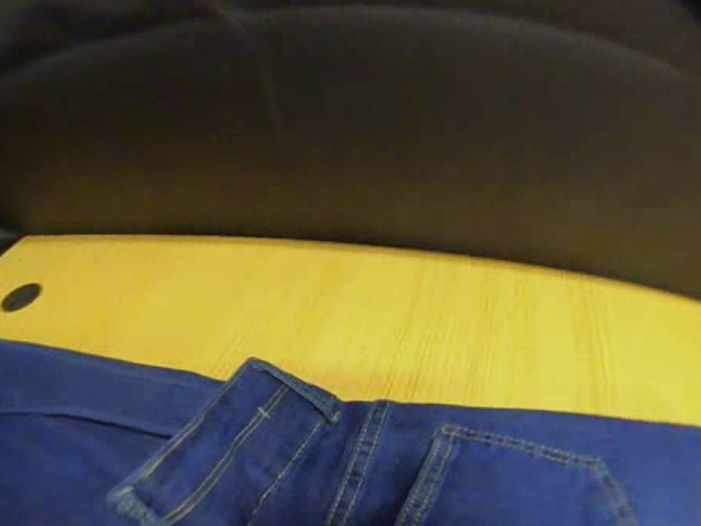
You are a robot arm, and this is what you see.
lens-to-pale wooden table at (499,307) distance: 15.8in
distant one of pixel (374,365), pixel (197,277): Pixel (197,277)
pixel (443,395) minus pixel (512,442) depth: 2.5in
dist pixel (366,102) to pixel (290,44): 2.7in
pixel (290,44) depth value: 12.8in
pixel (366,102) depth: 14.0in
depth to pixel (321,331): 15.3in
